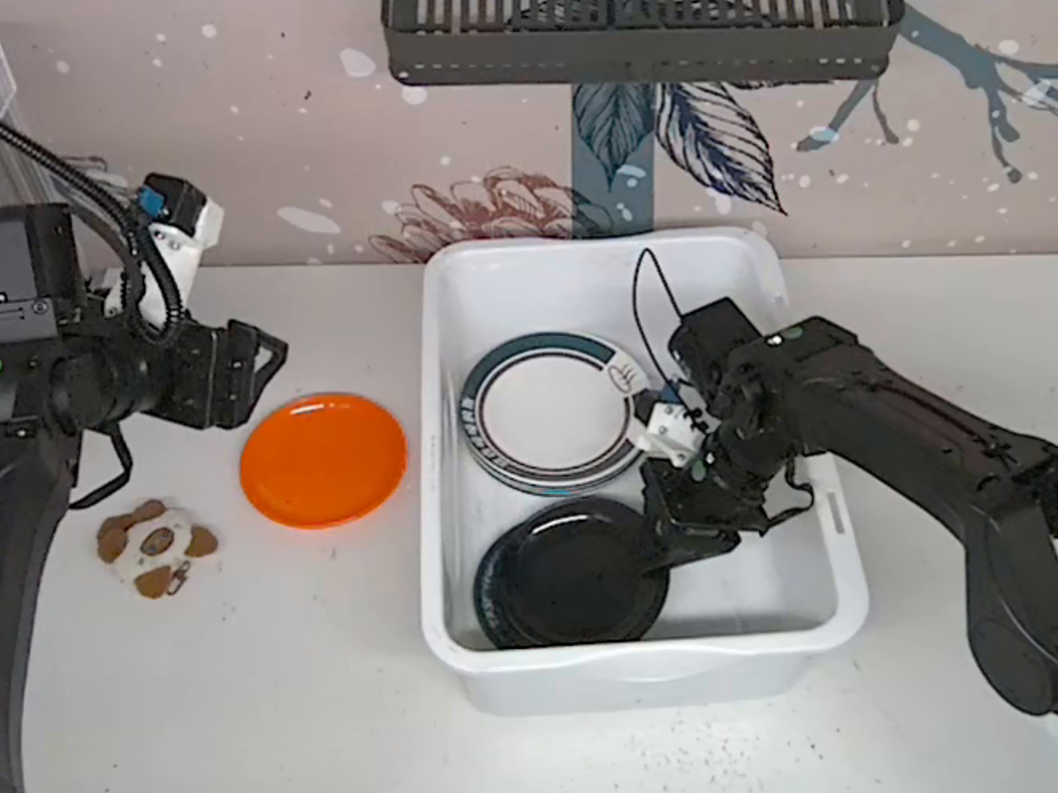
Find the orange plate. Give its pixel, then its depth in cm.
(330, 464), 105.7 cm
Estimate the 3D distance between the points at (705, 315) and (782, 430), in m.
0.14
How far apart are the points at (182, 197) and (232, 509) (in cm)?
42.7
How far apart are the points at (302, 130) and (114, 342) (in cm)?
52.2
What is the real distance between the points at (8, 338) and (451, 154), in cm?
63.6
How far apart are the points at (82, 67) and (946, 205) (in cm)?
87.2
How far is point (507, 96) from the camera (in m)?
1.12
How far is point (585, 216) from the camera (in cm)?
123.7
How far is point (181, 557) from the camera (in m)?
1.00
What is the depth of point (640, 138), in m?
1.16
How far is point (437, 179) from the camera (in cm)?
119.4
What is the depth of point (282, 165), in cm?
118.0
